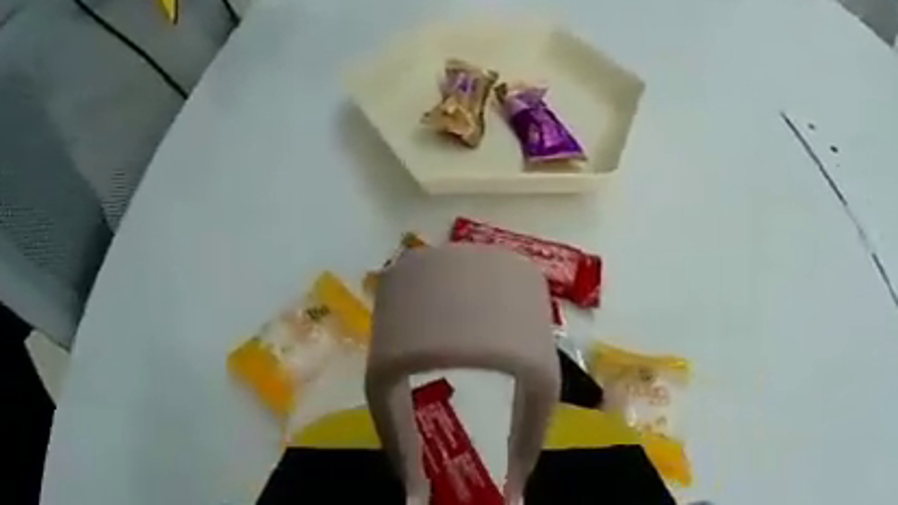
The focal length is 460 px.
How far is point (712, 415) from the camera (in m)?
0.194
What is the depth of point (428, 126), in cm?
32.4
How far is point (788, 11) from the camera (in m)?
0.616
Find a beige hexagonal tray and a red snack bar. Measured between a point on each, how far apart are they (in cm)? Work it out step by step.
Beige hexagonal tray: at (595, 94), depth: about 35.5 cm
Red snack bar: at (571, 267), depth: about 24.2 cm
Offset in the image plane: about 13.3 cm
Depth offset = 35.5 - 24.2 = 11.3 cm
Straight-line distance = sqrt(offset in the image plane^2 + depth offset^2) = sqrt(13.3^2 + 11.3^2) = 17.5 cm
